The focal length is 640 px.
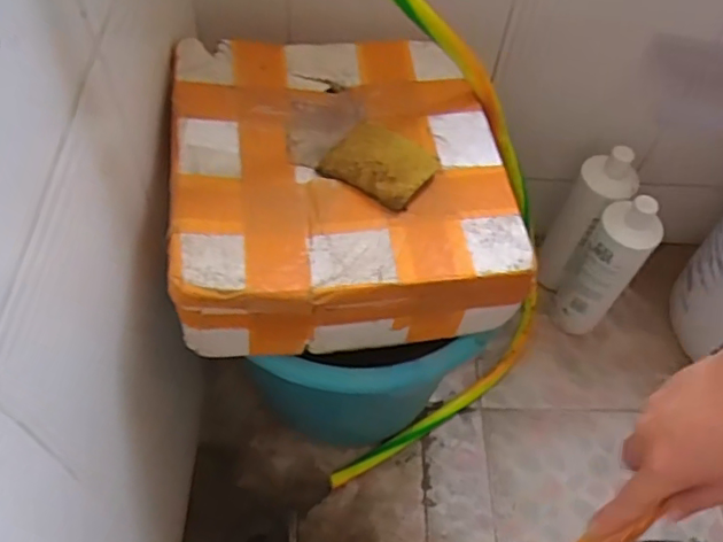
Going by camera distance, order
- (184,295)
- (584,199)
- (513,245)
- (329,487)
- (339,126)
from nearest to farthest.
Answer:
(184,295), (513,245), (339,126), (329,487), (584,199)

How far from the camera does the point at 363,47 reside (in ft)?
2.171

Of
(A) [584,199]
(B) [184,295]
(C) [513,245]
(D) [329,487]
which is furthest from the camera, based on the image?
(A) [584,199]

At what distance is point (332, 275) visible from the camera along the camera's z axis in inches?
20.23

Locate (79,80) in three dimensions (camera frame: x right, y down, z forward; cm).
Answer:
(-18.3, -12.4, 41.9)

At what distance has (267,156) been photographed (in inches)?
22.69

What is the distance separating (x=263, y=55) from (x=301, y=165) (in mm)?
137

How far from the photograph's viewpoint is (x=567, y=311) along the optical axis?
94.1 cm

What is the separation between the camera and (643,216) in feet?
2.519

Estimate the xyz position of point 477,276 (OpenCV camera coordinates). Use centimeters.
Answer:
(9.4, 0.4, 52.0)

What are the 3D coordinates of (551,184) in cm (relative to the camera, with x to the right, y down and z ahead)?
(27.9, -12.7, 94.4)

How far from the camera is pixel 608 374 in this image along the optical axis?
0.917 meters

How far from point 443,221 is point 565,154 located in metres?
0.441

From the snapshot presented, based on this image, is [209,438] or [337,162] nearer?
[337,162]

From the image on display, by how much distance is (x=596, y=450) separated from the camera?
843mm

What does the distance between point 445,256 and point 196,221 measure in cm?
20.4

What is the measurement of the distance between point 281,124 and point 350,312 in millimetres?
198

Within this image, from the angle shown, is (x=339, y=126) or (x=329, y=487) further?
(x=329, y=487)

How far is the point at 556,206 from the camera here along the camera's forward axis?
38.10 inches

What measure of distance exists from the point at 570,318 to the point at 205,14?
638 millimetres

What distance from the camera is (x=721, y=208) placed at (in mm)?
984

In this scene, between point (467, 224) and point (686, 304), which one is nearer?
point (467, 224)

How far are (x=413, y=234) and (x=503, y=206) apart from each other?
8.6 centimetres
